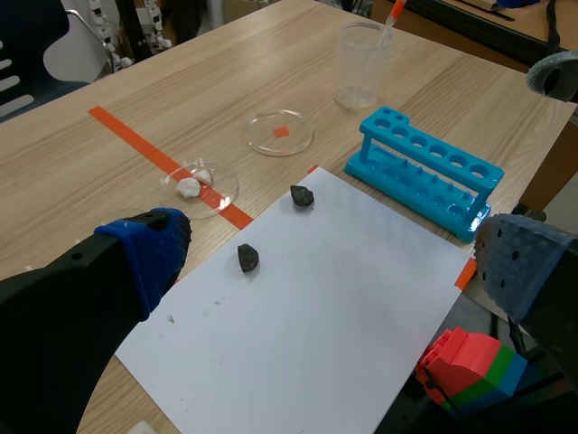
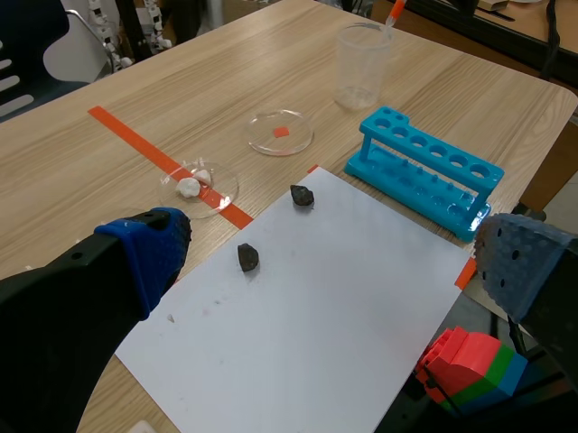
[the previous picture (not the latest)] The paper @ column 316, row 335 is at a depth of 312 mm.
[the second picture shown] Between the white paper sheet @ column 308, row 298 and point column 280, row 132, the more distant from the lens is point column 280, row 132.
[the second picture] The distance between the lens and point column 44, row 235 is 373 mm.
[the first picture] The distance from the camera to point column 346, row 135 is 487 mm.
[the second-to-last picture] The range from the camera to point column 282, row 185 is 424 mm.
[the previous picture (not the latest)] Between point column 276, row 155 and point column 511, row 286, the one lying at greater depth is point column 276, row 155.
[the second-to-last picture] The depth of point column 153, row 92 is 543 mm.
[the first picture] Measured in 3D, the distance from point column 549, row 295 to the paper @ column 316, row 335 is 246 mm.
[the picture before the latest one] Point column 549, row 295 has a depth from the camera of 83 mm.
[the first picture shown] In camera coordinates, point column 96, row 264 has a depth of 79 mm.
